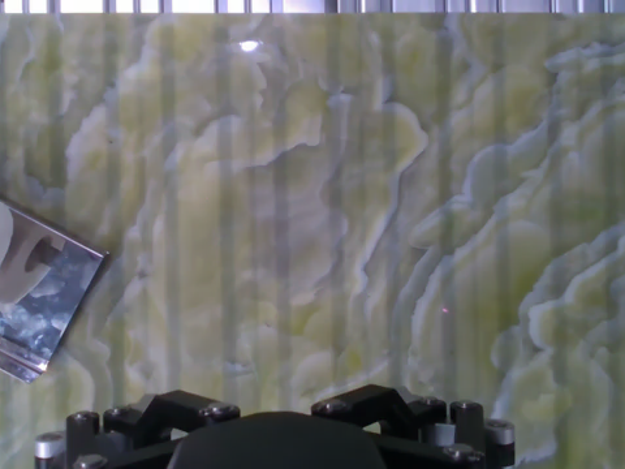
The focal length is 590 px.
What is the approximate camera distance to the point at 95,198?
0.413 metres

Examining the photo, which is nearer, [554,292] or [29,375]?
[29,375]

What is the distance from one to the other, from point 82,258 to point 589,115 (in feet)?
1.234

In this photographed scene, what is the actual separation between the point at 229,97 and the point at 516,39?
211 mm

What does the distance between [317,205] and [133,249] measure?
0.135 metres

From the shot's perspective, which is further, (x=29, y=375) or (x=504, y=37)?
(x=504, y=37)

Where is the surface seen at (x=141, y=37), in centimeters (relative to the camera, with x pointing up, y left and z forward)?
(14.1, 12.2, 41.4)

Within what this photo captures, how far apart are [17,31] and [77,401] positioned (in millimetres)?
265

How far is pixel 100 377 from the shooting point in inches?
16.31

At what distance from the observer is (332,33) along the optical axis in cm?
42.3

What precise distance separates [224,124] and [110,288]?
0.143 m

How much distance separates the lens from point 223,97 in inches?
16.47

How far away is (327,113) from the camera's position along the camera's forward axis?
423 mm

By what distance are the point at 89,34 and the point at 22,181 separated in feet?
0.376

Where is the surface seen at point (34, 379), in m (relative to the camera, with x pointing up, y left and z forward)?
(-0.101, 0.194, 0.405)

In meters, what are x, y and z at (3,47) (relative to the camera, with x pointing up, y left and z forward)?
(0.132, 0.219, 0.408)

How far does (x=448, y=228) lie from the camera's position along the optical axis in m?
0.429

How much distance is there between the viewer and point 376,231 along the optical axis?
426mm

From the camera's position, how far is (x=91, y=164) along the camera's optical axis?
1.354 feet

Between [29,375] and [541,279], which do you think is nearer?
[29,375]

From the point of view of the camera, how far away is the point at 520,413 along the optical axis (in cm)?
43.4
